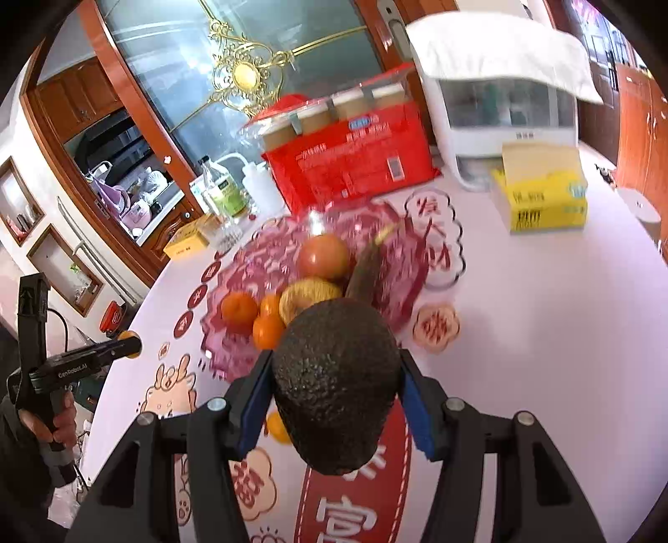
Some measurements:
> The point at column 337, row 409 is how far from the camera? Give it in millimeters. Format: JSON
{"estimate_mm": 88}
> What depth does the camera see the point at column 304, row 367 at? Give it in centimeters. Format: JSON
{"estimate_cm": 9.5}
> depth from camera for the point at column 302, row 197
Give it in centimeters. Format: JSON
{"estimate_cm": 44.3}
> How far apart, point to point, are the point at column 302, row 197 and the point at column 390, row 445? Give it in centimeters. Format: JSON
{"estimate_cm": 40.9}
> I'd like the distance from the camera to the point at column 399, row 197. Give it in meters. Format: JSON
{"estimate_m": 0.421}
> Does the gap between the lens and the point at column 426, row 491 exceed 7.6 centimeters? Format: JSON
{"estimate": true}
